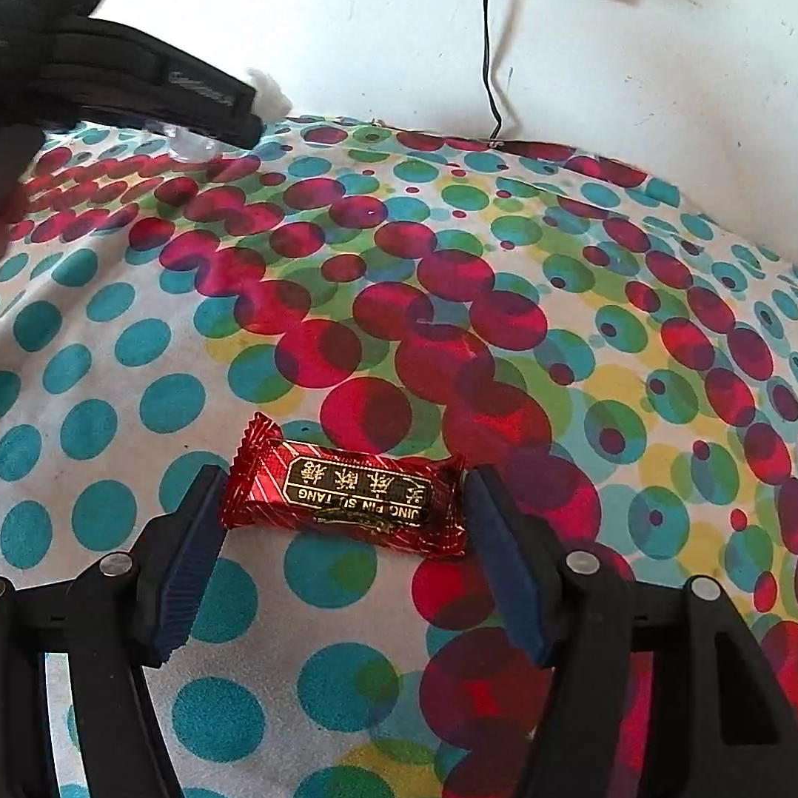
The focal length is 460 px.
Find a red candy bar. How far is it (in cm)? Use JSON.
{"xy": [386, 501], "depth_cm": 11.0}
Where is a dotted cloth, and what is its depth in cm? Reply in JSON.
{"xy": [665, 391], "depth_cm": 13.3}
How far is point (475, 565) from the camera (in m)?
0.11
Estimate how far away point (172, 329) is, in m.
0.16
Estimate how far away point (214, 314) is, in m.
0.17
